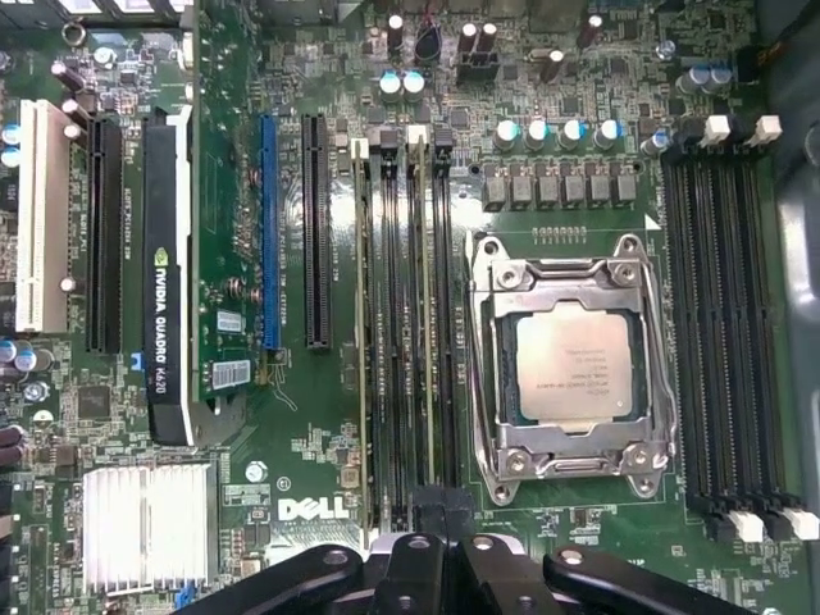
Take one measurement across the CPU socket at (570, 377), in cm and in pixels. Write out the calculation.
Real size: about 8.2 cm
Opposite edges: (565, 259), (575, 477)
Size in the image = sqrt((575 - 565)^2 + (477 - 259)^2) = 218 px
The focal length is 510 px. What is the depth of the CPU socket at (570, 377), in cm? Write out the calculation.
Distance = focal length * real size / size in the image = 510 * 8.2 / 218 = 19.2 cm
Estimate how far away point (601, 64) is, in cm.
20.8
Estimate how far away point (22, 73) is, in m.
0.200
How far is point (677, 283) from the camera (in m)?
0.200
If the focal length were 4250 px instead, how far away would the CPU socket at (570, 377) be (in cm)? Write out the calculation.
Distance = focal length * real size / size in the image = 4250 * 8.2 / 218 = 159.9 cm
